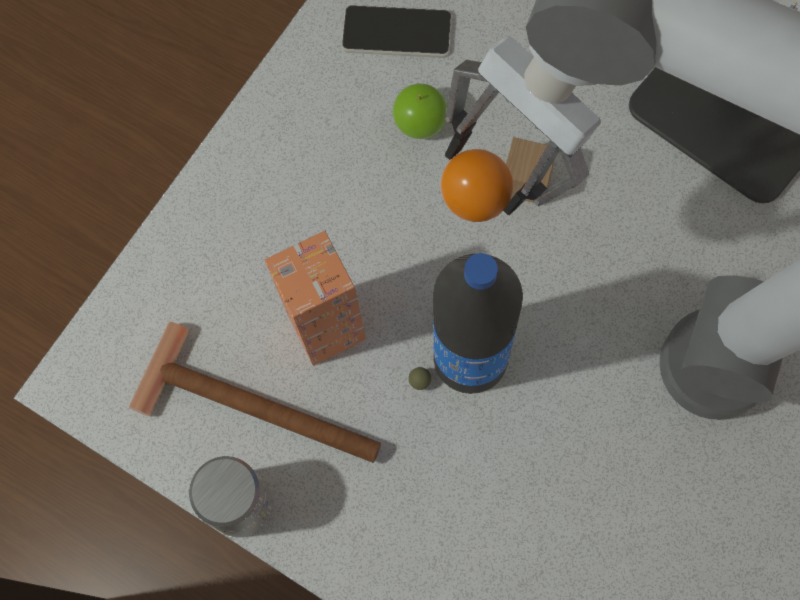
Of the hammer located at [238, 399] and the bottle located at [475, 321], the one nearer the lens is the bottle.
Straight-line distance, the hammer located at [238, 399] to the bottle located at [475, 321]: 0.35 metres.
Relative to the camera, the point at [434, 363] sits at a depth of 1.31 metres.
